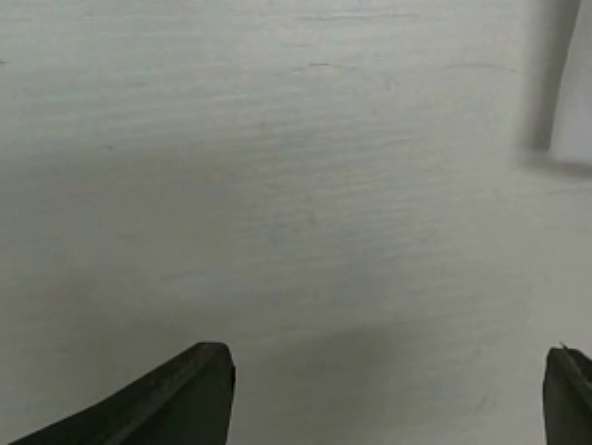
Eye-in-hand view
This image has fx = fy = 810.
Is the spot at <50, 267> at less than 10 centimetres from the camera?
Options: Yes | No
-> No
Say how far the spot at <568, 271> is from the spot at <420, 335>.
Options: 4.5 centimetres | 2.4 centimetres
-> 4.5 centimetres
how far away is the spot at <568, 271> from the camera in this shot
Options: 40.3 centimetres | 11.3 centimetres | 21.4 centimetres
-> 21.4 centimetres
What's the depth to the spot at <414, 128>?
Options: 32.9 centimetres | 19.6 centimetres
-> 19.6 centimetres
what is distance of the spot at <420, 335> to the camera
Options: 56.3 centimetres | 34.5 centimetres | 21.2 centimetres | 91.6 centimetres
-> 21.2 centimetres
